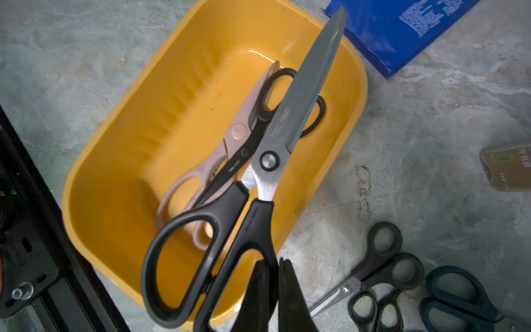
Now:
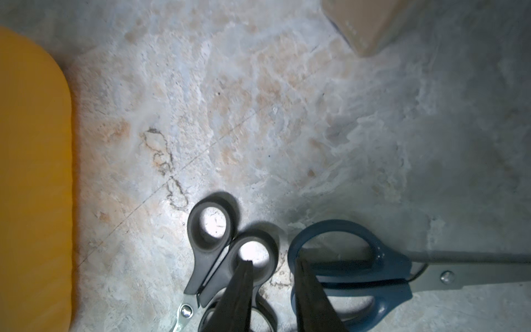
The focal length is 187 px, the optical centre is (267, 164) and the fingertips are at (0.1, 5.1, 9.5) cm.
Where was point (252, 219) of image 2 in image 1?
[406, 247]
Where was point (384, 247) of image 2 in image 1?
[485, 294]
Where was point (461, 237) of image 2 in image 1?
[521, 309]
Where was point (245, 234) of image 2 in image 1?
[406, 256]
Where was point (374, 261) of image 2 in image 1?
[477, 301]
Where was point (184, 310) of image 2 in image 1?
[345, 288]
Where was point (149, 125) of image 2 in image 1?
[363, 163]
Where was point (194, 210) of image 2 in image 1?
[379, 226]
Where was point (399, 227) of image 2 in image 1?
[491, 287]
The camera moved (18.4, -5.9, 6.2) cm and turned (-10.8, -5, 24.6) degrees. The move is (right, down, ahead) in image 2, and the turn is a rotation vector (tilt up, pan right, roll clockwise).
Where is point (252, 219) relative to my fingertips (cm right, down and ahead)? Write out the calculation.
Same point in image 1: (406, 247)
Lens distortion: small
Without the rotation = (406, 247) rotated by (10.8, 5, -24.6) degrees = (443, 144)
Parallax in x = 443 - 252 = 191 px
Pixels from centre = 443 - 267 = 176 px
Depth = (focal length × move right - pixels from centre × move ahead) / parallax = (187 × 18.4 - 176 × 6.2) / 191 = (3440.8 - 1091.2) / 191 = 2349.6 / 191 = 12.3 cm
Right of the camera ≈ -1.0 cm
Down from the camera ≈ 3.4 cm
Offset = (right, down, depth) - fingertips = (-1.0, 3.4, 12.3) - (0.1, 5.1, 9.5) = (-1.1, -1.7, 2.8) cm
Between the fingers? no
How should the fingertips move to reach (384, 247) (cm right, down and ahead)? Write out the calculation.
Same point in image 1: (485, 294)
Lens distortion: small
Without the rotation = (485, 294) rotated by (10.8, 5, -24.6) degrees = (542, 154)
Parallax in x = 542 - 384 = 158 px
Pixels from centre = 542 - 267 = 275 px
Depth = (focal length × move right - pixels from centre × move ahead) / parallax = (187 × 18.4 - 275 × 6.2) / 158 = (3440.8 - 1705) / 158 = 1735.8 / 158 = 11.0 cm
Right of the camera ≈ 6.9 cm
Down from the camera ≈ 4.6 cm
Offset = (right, down, depth) - fingertips = (6.9, 4.6, 11.0) - (0.1, 5.1, 9.5) = (6.8, -0.5, 1.5) cm
Between the fingers? no
